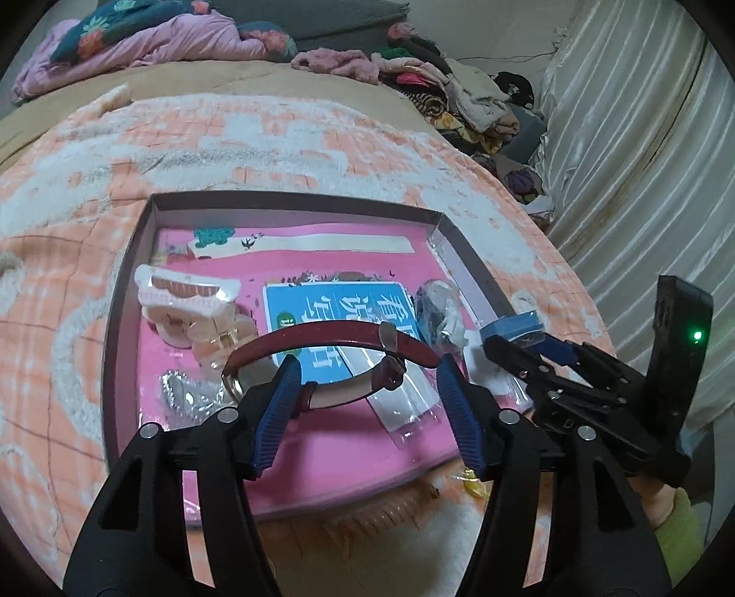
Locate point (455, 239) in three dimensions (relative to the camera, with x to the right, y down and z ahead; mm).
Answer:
(98, -59, 299)

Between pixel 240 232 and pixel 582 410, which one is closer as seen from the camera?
pixel 582 410

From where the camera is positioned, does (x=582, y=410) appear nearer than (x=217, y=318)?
Yes

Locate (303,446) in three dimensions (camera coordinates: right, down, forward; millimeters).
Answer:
(-36, 88, 142)

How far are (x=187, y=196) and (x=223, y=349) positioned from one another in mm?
139

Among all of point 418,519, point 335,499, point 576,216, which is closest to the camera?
point 335,499

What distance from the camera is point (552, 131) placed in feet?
4.291

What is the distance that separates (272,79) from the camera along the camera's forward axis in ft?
2.196

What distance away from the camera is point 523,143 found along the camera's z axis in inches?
56.78

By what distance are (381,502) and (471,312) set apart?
19.8 cm

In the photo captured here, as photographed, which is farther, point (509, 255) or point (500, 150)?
point (500, 150)

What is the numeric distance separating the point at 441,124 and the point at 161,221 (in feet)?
5.152

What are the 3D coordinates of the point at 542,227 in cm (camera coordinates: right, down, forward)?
(102.0, -37.8, 138.8)

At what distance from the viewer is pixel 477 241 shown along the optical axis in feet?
1.252

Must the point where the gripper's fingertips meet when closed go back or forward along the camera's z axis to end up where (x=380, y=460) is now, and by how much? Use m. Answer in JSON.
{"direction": "forward", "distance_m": 0.021}

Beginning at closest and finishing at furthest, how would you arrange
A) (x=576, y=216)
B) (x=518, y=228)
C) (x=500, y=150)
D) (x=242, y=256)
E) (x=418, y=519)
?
(x=418, y=519), (x=242, y=256), (x=518, y=228), (x=576, y=216), (x=500, y=150)

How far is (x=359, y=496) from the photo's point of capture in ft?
0.343

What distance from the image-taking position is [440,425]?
0.179 m

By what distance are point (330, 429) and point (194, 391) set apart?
82 millimetres

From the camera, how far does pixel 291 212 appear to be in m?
0.243

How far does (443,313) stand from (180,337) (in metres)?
0.183

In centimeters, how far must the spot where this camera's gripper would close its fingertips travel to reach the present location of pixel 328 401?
2.9

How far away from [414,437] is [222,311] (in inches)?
5.67

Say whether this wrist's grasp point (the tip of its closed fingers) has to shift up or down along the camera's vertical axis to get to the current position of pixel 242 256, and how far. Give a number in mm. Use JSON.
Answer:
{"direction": "up", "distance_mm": 64}

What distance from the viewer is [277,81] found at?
664mm

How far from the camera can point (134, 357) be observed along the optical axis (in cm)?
12.6

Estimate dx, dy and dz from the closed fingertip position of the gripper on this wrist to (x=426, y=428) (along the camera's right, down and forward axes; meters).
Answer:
(0.041, 0.058, 0.045)
